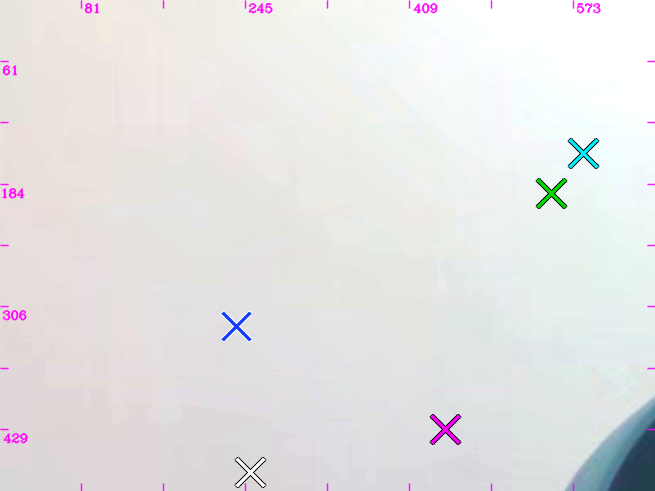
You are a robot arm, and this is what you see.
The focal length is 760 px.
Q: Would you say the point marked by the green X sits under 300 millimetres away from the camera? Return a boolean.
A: false
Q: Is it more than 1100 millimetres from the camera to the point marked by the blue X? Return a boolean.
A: false
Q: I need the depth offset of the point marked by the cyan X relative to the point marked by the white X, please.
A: by 95 millimetres
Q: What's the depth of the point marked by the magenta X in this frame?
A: Close to 428 millimetres.
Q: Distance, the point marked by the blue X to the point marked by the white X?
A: I get 79 millimetres.
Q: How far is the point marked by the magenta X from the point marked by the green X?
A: About 166 millimetres, straight-line.
